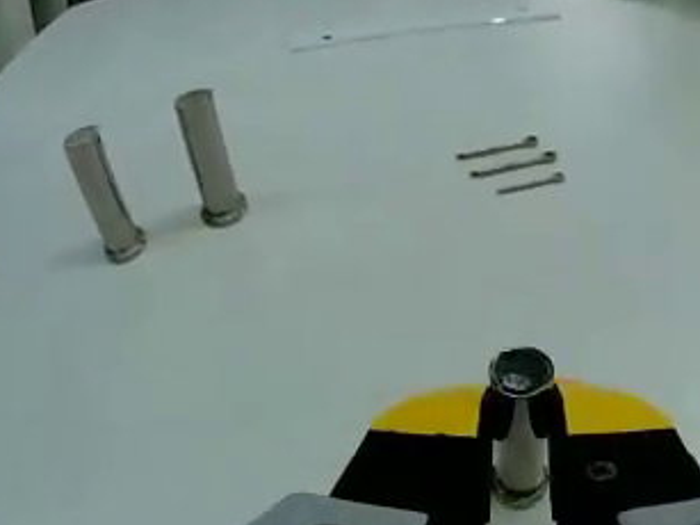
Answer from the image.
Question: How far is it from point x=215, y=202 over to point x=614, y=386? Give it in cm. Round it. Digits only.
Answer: 20

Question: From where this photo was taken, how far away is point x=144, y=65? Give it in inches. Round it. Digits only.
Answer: 17

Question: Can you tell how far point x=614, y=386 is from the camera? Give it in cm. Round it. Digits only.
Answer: 15

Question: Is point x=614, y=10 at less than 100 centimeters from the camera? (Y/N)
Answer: Y.

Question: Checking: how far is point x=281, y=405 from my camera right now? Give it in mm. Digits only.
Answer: 169

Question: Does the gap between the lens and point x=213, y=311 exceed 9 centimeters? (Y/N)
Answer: Y.

